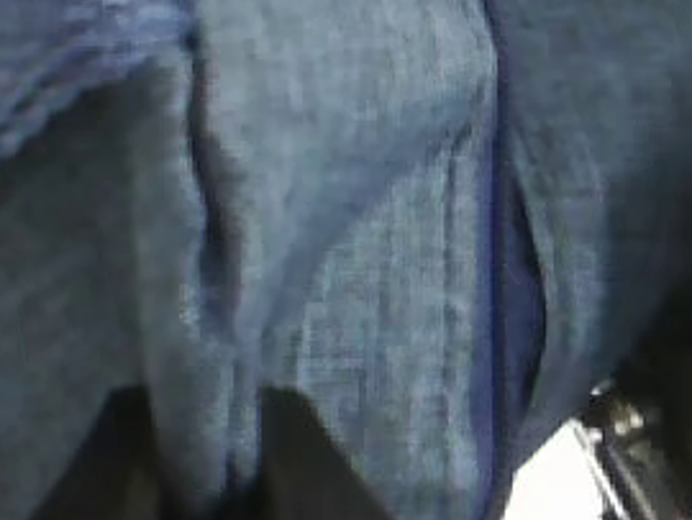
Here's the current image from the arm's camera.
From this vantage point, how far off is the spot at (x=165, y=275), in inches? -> 3.7 inches
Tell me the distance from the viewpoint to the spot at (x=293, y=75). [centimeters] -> 10.3 centimeters
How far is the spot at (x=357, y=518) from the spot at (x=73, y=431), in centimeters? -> 2.9 centimeters
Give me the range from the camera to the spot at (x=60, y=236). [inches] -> 4.1 inches
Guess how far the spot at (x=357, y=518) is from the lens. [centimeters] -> 9.5 centimeters
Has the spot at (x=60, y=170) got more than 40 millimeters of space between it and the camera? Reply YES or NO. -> YES
